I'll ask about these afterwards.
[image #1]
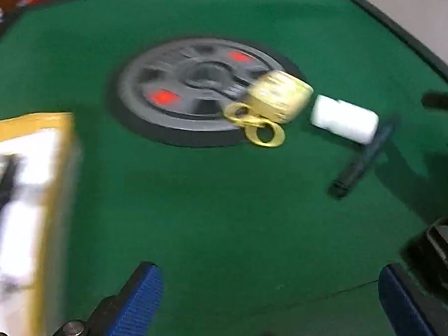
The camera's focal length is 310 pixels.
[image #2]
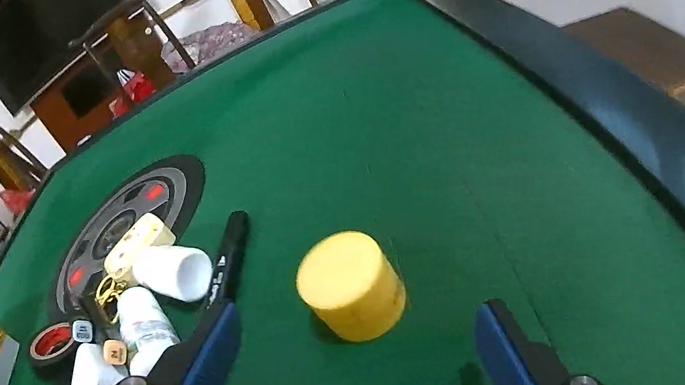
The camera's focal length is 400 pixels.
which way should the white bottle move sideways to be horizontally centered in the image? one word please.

right

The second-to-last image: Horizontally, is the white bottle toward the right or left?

right

